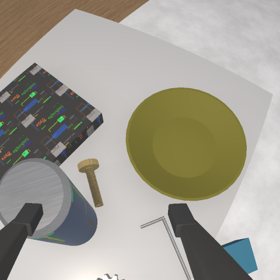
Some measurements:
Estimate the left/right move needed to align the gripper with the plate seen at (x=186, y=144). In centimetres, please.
Around 8.9 centimetres to the right.
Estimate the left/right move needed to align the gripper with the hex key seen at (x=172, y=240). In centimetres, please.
Around 6.5 centimetres to the right.
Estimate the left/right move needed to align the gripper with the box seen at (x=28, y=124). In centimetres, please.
Around 10.2 centimetres to the left.
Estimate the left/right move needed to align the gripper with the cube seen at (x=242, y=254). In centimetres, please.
Around 12.8 centimetres to the right.
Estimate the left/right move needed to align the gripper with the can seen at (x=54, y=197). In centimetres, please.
Around 3.1 centimetres to the left.
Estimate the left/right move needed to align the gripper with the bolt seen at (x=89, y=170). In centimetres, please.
Around 2.4 centimetres to the left.
